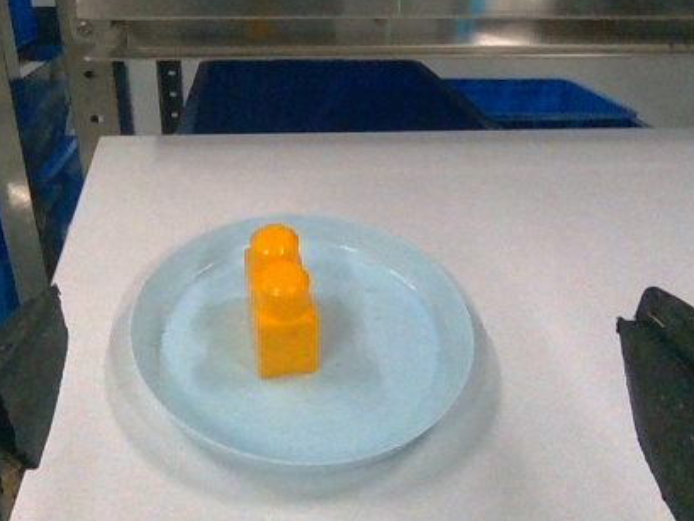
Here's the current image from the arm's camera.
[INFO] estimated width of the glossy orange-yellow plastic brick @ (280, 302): 3.2 cm
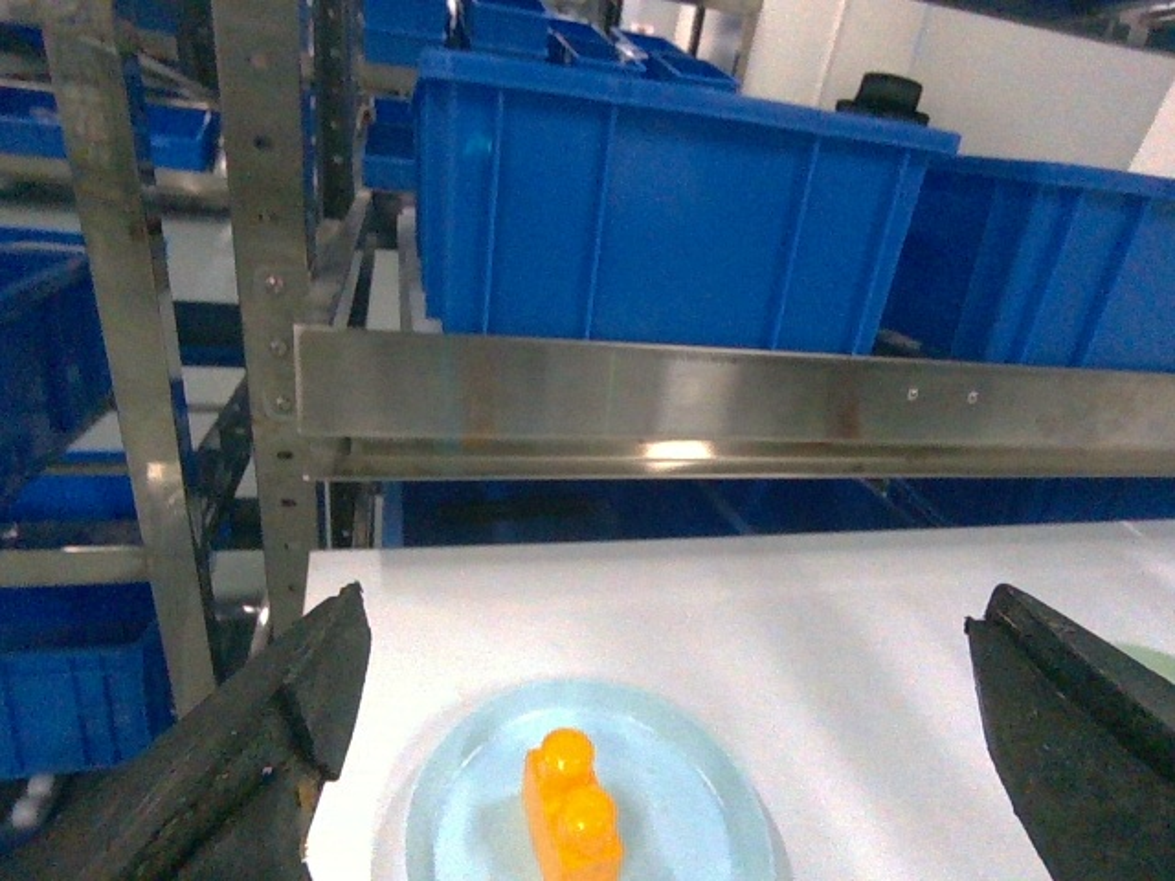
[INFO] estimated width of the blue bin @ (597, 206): 15.5 cm
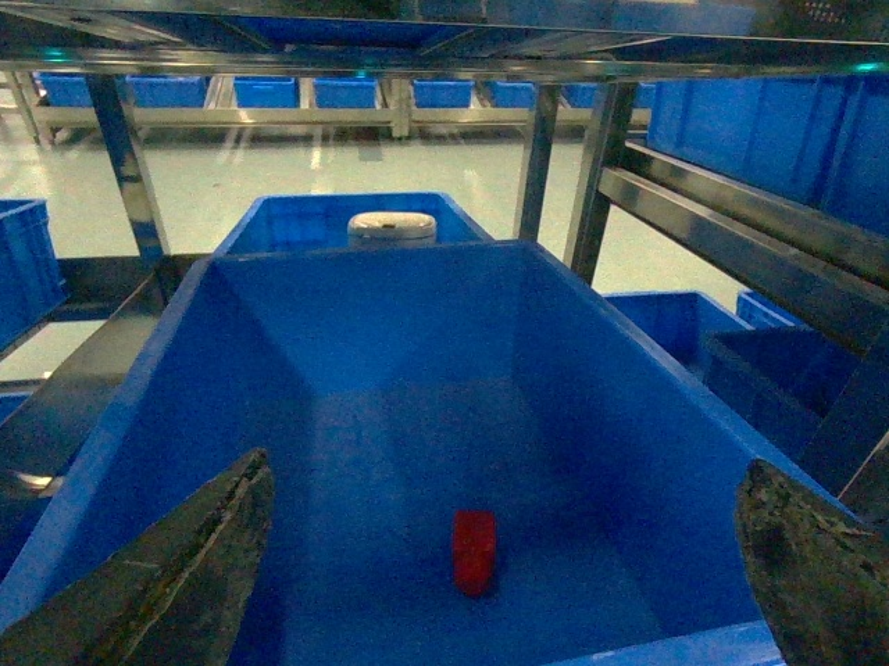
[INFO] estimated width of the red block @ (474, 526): 3.0 cm
